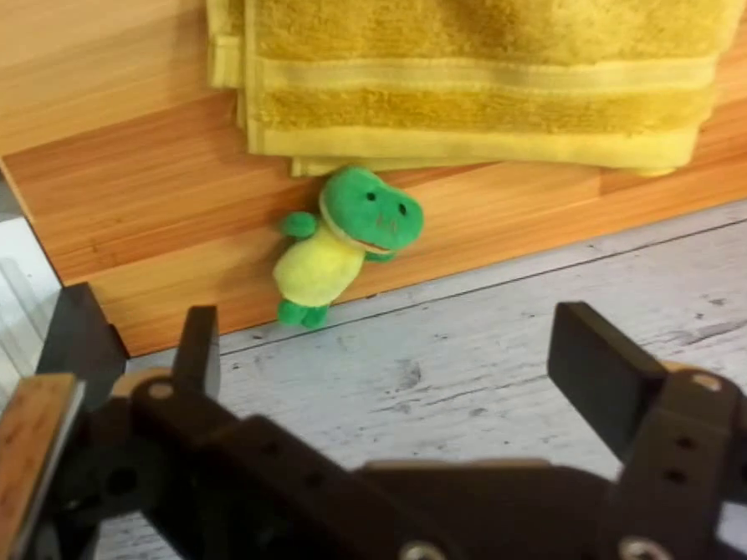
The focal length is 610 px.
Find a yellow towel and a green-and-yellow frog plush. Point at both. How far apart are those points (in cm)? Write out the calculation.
Yellow towel: pixel (444, 61), depth: about 21.1 cm
Green-and-yellow frog plush: pixel (366, 226), depth: about 23.1 cm
Offset in the image plane: about 6.1 cm
Depth offset = 23.1 - 21.1 = 2.0 cm
Distance = sqrt(offset in the image plane^2 + depth offset^2) = sqrt(6.1^2 + 2.0^2) = 6.4 cm
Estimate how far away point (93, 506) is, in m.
0.098
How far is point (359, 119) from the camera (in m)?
0.221
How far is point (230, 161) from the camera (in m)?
0.237
